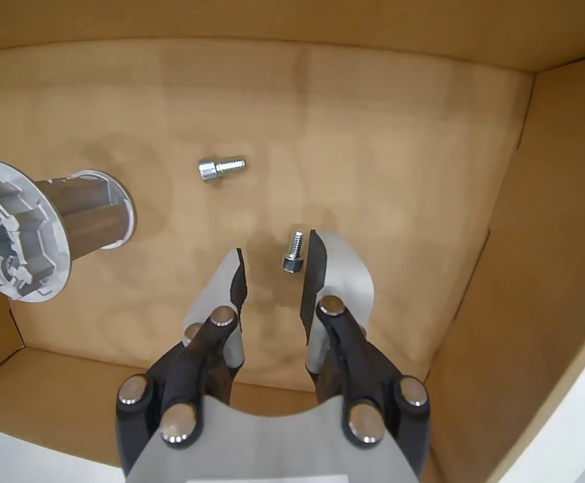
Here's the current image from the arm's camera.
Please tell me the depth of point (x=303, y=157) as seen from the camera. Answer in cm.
That's 12.7 cm.
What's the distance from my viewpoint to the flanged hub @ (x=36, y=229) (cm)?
I'd say 8.8 cm.
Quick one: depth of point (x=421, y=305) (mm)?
The camera is 153 mm from point (x=421, y=305).
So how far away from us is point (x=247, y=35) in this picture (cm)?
It's 10.9 cm away.
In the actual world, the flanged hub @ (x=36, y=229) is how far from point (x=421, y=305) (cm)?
Roughly 19.1 cm in a straight line.
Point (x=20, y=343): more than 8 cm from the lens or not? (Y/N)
Y.
